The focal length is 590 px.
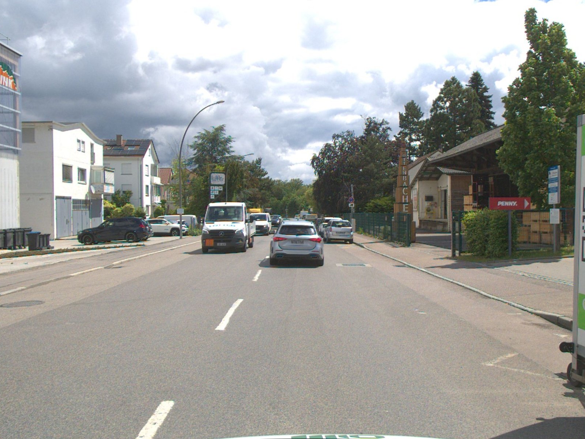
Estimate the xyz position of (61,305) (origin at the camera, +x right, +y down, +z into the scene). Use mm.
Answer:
(-4298, 1529, 11129)

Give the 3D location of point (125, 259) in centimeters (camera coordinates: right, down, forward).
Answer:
(-659, 153, 2356)

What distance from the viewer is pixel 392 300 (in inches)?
455

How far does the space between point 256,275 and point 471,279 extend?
572 centimetres

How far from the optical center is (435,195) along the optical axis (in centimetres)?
6237

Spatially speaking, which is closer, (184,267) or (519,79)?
(184,267)

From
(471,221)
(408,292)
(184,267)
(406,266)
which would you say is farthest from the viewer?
(471,221)

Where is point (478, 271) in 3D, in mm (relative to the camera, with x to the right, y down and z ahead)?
(5412, 1446, 17072)

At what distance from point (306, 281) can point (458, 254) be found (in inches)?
412

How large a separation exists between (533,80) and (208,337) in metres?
16.9

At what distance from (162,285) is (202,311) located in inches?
171

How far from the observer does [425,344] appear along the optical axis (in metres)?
7.43

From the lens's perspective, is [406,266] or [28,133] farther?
[28,133]

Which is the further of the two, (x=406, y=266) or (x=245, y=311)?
(x=406, y=266)

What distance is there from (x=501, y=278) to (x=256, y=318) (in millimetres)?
8366

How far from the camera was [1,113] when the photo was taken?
3820cm

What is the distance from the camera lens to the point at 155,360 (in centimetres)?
641

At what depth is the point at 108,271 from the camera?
18.7 metres

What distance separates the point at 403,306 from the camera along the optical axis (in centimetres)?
1063

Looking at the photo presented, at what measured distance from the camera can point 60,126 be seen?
2037 inches

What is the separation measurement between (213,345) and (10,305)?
636cm

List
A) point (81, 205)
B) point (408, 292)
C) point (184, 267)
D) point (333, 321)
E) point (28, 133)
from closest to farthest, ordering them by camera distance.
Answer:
point (333, 321), point (408, 292), point (184, 267), point (28, 133), point (81, 205)

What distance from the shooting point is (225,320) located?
29.5ft
